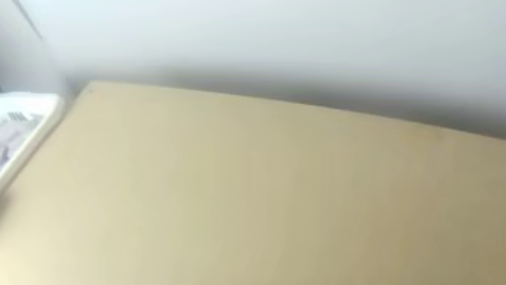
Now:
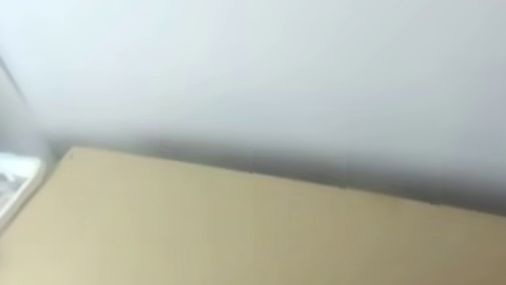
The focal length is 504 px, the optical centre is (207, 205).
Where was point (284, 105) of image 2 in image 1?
[312, 35]
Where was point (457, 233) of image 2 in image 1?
[497, 171]
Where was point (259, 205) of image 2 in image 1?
[288, 138]
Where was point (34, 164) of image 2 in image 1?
[52, 101]
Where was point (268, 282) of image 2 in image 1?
[298, 220]
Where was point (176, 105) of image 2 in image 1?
[197, 37]
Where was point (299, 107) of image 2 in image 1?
[327, 37]
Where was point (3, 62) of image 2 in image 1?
[17, 1]
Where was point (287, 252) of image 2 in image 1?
[318, 187]
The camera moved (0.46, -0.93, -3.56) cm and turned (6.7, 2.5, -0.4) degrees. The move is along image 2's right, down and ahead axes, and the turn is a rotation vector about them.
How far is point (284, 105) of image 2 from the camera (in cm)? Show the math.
Match in image 1: (312, 35)
Lens distortion: too large to triangulate
Depth by eye: about 72.2 cm
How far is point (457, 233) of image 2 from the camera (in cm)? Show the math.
Match in image 1: (497, 171)
Lens distortion: too large to triangulate
Depth by eye: about 49.7 cm
